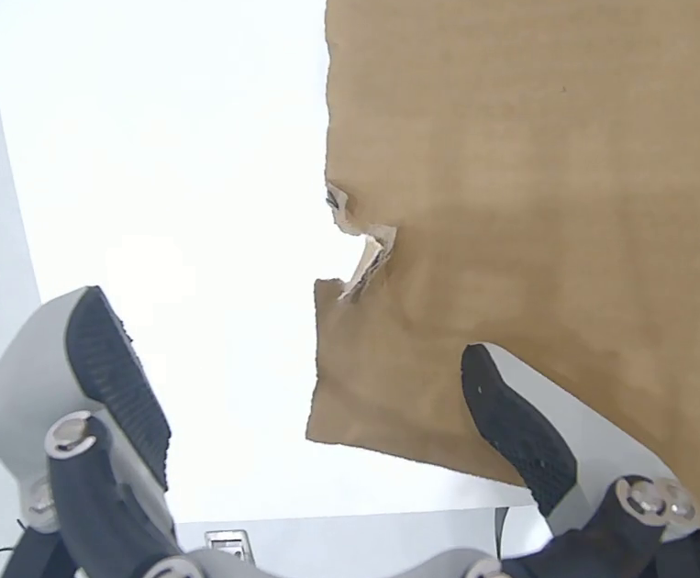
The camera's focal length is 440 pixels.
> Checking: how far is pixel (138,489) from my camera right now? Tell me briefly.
About 7.8 cm from the camera.
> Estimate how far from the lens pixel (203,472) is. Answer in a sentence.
That's 29.5 cm.
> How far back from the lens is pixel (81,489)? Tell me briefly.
Close to 6.7 cm.
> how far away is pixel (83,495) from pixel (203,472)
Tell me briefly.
Roughly 25.4 cm in a straight line.
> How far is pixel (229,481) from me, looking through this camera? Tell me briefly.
Maybe 29.0 cm.
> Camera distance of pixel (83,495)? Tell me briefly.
6.6 cm or so.
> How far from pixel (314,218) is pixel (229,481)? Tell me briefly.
roughly 18.5 cm
